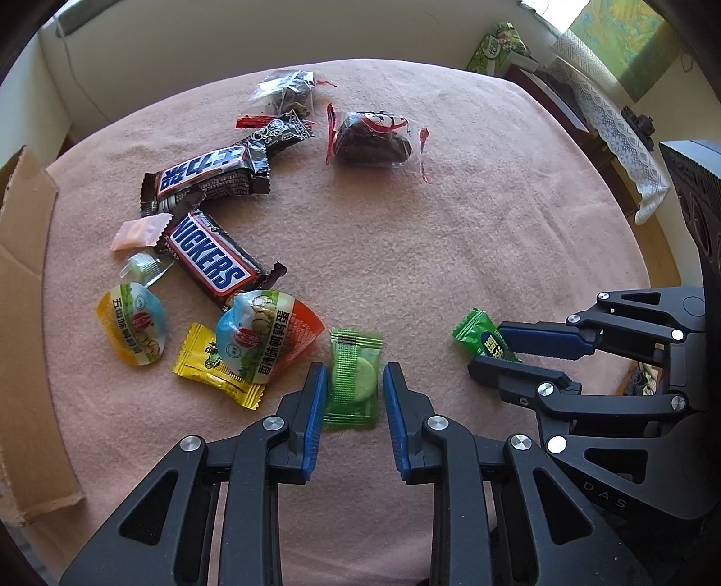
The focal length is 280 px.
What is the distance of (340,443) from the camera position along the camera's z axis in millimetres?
115

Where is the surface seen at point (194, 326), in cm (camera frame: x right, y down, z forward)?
(-7.9, 1.4, 12.0)

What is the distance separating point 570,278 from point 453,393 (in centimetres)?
14.5

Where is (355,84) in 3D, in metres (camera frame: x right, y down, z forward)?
(0.001, -0.196, 0.198)

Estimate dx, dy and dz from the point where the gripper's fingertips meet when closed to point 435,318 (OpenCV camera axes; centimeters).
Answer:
(4.3, -2.4, 1.2)

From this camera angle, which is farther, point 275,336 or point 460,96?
point 460,96

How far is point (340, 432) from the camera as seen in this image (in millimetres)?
117

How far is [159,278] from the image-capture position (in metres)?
0.121

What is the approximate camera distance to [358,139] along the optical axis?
14.4 centimetres

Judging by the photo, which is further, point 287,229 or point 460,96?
point 460,96

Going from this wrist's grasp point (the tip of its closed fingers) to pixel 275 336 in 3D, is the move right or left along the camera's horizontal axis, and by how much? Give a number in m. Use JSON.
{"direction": "left", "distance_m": 0.031}

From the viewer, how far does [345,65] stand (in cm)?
20.8

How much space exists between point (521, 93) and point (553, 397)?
43.4 cm

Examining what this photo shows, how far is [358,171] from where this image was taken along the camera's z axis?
0.165 meters

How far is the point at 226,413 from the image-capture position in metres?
0.109

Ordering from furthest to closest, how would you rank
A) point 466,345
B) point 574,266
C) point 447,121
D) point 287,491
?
point 447,121, point 574,266, point 466,345, point 287,491

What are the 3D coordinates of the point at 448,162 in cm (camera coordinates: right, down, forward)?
(7.1, -10.4, 18.3)

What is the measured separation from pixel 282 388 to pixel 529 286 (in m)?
0.165

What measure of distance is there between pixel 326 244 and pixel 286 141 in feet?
0.241

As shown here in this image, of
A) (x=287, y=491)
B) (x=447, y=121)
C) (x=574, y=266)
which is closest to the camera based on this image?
(x=287, y=491)

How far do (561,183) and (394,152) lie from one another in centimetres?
20.5

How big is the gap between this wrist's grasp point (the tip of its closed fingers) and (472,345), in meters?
0.062

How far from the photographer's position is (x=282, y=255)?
0.456 feet

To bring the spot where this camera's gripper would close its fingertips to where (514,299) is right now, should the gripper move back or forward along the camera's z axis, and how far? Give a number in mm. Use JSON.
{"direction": "forward", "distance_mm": 25}

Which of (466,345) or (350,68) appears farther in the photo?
(350,68)

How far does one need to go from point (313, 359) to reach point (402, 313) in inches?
1.99

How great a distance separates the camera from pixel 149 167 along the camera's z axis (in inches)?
5.46
